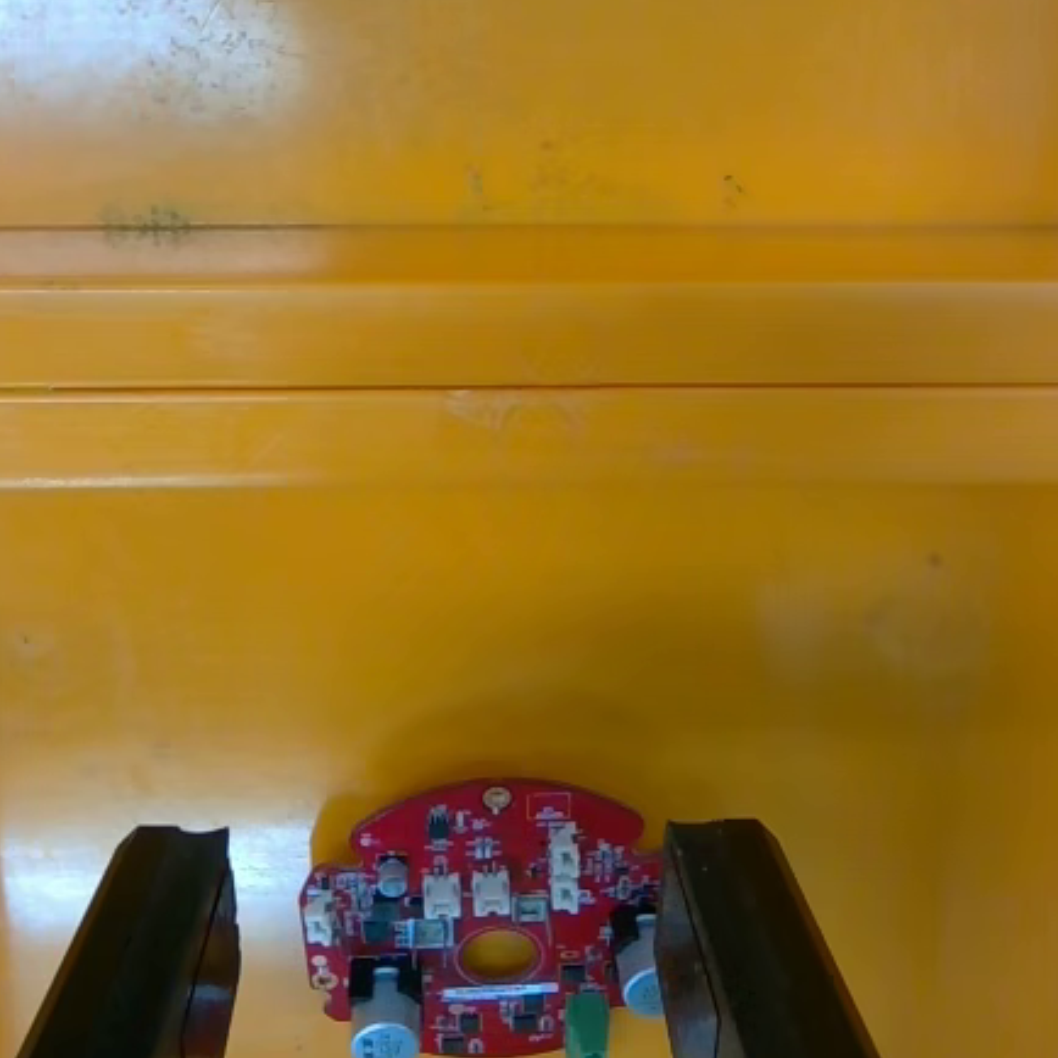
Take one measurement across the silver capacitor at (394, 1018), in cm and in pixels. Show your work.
Actual size ≈ 1.5 cm
Edge pixels: (352, 1018), (420, 1018)
Size in pixels = 420 - 352 = 68 px
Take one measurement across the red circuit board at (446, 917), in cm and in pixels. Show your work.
Actual size ≈ 7.0 cm
Edge pixels: (303, 917), (608, 917)
Size in pixels = 608 - 303 = 305 px
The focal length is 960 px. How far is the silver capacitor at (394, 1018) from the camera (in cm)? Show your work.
Distance = focal length * actual size / size in pixels = 960 * 1.5 / 68 = 21.2 cm
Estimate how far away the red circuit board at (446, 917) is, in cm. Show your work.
Distance = focal length * actual size / size in pixels = 960 * 7.0 / 305 = 22.0 cm
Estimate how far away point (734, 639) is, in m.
0.22
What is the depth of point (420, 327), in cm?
13.6
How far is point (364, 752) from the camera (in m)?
0.22
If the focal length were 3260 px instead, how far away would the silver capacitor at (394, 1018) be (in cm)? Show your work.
Distance = focal length * actual size / size in pixels = 3260 * 1.5 / 68 = 71.9 cm
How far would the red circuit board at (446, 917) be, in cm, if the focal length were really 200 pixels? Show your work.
Distance = focal length * actual size / size in pixels = 200 * 7.0 / 305 = 4.6 cm
